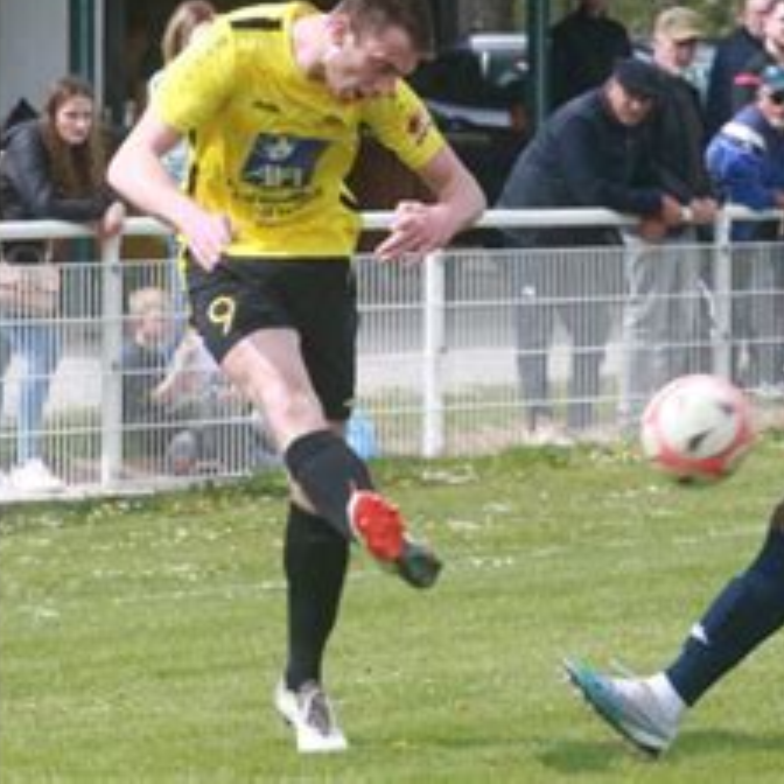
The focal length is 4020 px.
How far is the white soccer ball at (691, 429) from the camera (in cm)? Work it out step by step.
Edge pixels: (638, 428), (757, 428)
Real size ≈ 31.4 cm
Size in pixels = 757 − 638 = 119 px
Distance from the camera = focal length × real size / size in pixels = 4020 × 31.4 / 119 = 1060.7 cm
